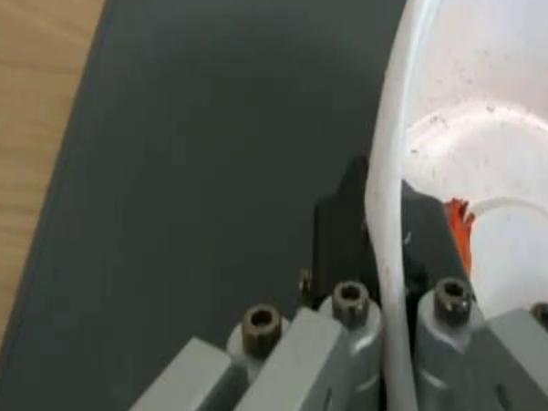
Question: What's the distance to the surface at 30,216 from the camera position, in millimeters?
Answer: That's 205mm.

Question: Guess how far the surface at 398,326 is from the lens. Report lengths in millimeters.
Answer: The camera is 104mm from the surface at 398,326.

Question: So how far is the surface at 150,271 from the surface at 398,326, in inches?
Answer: Around 5.3in, point to point.

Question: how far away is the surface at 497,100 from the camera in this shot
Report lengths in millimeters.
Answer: The depth is 215mm.

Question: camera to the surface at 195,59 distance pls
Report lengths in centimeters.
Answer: About 25.3cm.

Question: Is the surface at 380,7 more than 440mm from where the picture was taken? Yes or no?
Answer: no

